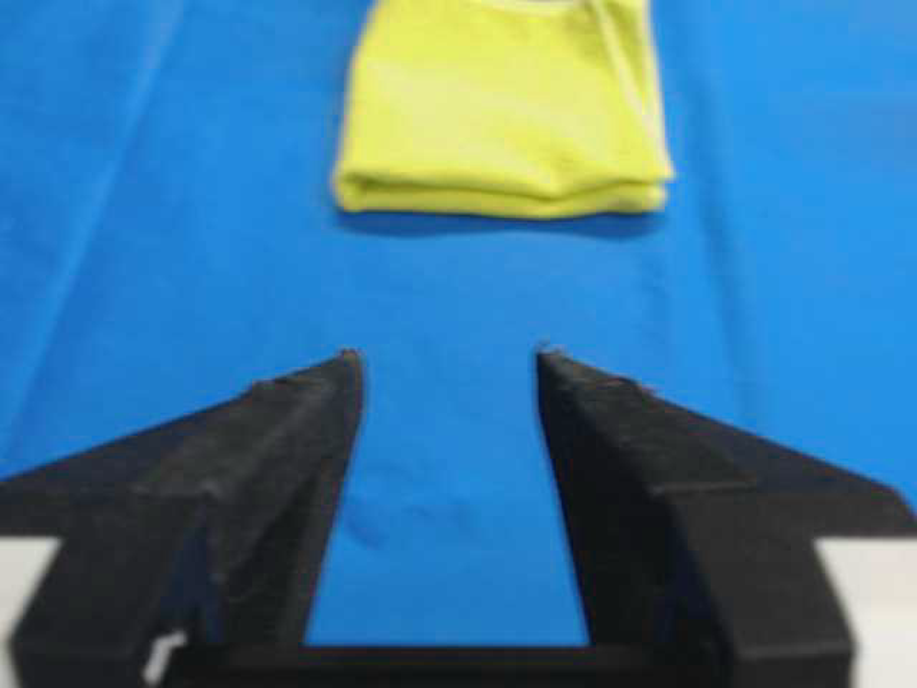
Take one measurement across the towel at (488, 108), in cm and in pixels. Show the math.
Physical span ≈ 14.7 cm
Edges: (347, 108), (661, 108)
Span in pixels = 661 - 347 = 314 px
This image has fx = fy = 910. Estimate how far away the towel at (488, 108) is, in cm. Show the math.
Depth = focal length · physical span / span in pixels = 910 · 14.7 / 314 = 42.6 cm
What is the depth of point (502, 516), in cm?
33.2
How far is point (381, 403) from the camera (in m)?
0.357
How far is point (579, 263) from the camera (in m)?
0.398
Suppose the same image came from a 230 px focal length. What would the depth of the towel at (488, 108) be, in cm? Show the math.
Depth = focal length · physical span / span in pixels = 230 · 14.7 / 314 = 10.8 cm
